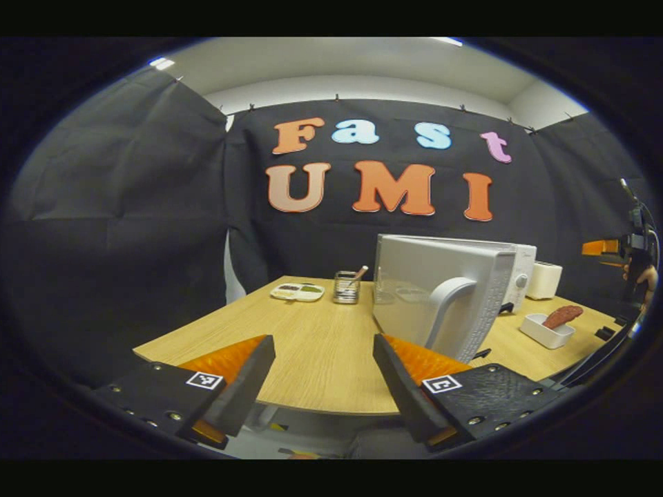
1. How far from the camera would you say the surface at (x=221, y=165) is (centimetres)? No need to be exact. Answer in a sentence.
The surface at (x=221, y=165) appears at a camera distance of 110 centimetres.
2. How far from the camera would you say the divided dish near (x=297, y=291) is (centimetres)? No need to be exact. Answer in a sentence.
The divided dish near (x=297, y=291) appears at a camera distance of 73 centimetres.
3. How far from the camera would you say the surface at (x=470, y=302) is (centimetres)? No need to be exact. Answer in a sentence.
The surface at (x=470, y=302) appears at a camera distance of 16 centimetres.
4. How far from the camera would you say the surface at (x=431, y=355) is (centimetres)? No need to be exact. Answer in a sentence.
The surface at (x=431, y=355) appears at a camera distance of 11 centimetres.
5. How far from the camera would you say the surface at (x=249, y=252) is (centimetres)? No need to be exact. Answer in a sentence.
The surface at (x=249, y=252) appears at a camera distance of 118 centimetres.
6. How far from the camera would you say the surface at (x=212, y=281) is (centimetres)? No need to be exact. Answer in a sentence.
The surface at (x=212, y=281) appears at a camera distance of 105 centimetres.
